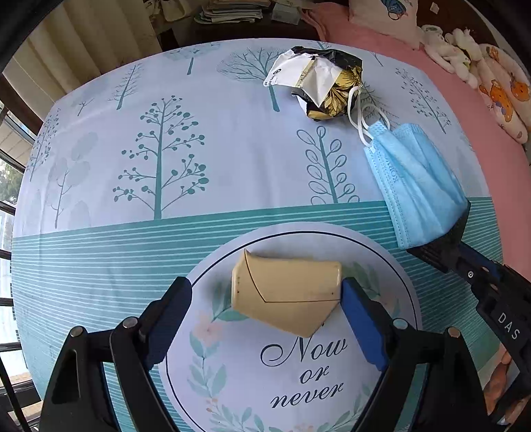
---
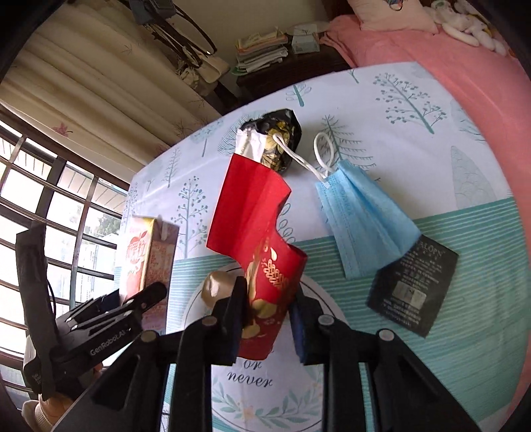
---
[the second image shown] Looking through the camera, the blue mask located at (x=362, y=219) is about 14.2 centimeters away.
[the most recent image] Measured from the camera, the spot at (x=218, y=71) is 62.6 centimeters away.
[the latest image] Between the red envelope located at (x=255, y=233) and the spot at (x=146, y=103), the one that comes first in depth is the red envelope located at (x=255, y=233).
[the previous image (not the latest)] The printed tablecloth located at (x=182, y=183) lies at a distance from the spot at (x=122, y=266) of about 7.7 centimeters.
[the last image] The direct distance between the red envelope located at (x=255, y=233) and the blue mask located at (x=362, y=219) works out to 8.1 centimeters.
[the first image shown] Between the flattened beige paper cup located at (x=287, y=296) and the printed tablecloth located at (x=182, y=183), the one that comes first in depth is the flattened beige paper cup.
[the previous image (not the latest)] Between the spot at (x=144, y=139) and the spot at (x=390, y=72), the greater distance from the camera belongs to the spot at (x=390, y=72).
